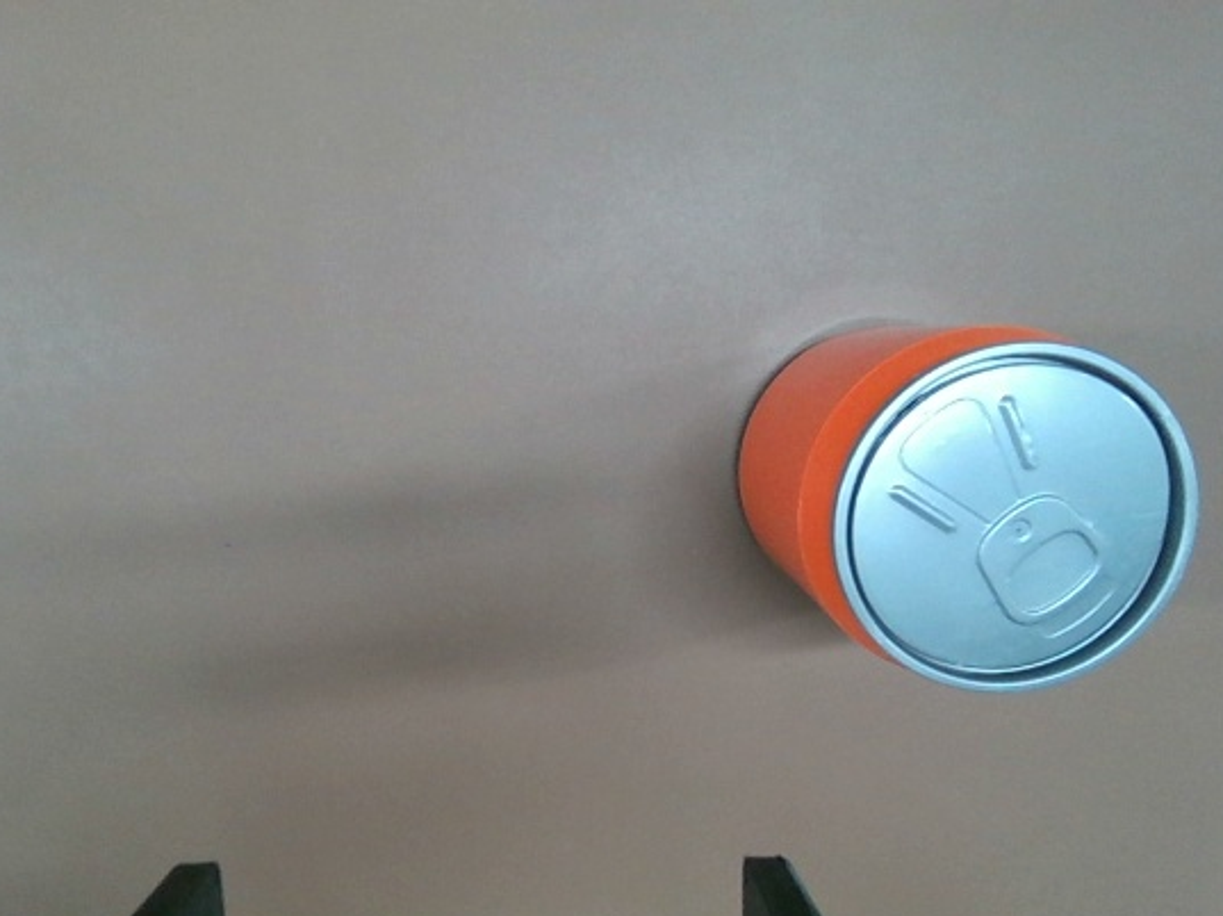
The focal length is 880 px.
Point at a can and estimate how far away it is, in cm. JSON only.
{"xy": [975, 491], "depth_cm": 40.1}
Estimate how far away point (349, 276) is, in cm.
58.8
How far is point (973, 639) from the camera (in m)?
0.419
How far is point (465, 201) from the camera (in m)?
0.574
